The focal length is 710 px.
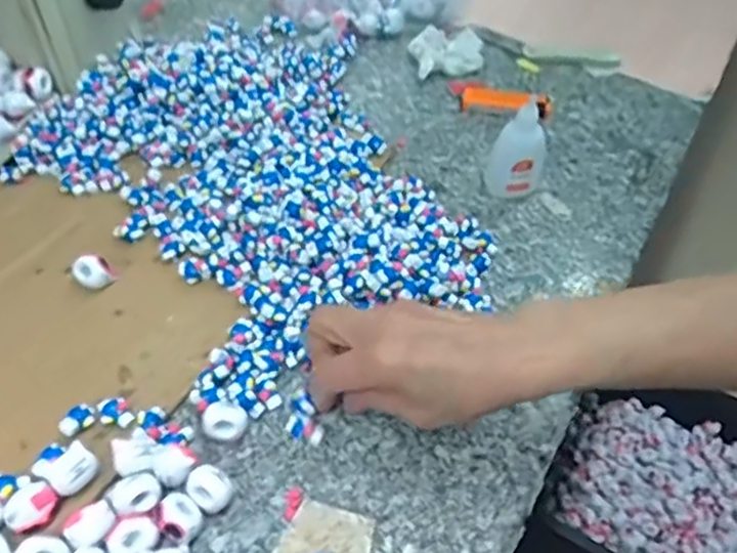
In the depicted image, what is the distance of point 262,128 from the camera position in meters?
0.59

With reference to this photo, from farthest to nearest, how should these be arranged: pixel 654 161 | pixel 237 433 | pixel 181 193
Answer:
pixel 654 161 > pixel 181 193 > pixel 237 433

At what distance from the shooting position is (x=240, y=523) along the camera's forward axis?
391mm

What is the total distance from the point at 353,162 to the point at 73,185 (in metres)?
0.22

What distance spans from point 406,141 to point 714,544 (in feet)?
2.66

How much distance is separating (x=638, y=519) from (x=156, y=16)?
954 millimetres

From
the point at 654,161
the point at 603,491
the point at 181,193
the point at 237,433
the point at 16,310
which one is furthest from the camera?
the point at 603,491

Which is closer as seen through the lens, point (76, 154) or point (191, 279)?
point (191, 279)

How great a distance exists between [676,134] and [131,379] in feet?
1.68

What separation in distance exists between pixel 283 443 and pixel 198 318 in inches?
4.27

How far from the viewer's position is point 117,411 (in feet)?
1.37

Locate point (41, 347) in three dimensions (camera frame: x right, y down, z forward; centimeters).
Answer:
(-21.3, 4.6, 46.0)

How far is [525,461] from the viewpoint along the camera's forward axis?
0.42 m

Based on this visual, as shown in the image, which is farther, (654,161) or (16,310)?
(654,161)

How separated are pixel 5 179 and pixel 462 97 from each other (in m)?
0.40

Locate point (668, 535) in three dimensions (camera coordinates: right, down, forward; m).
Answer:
(0.445, 0.383, 1.047)

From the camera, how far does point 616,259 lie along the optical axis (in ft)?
1.76

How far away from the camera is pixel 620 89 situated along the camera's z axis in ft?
2.31

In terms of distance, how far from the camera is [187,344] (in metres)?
0.46

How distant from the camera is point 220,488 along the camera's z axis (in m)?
0.39

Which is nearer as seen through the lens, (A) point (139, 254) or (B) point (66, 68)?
(A) point (139, 254)

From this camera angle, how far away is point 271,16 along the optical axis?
0.76 m

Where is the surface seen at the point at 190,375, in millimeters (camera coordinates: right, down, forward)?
(-112, 62, 446)
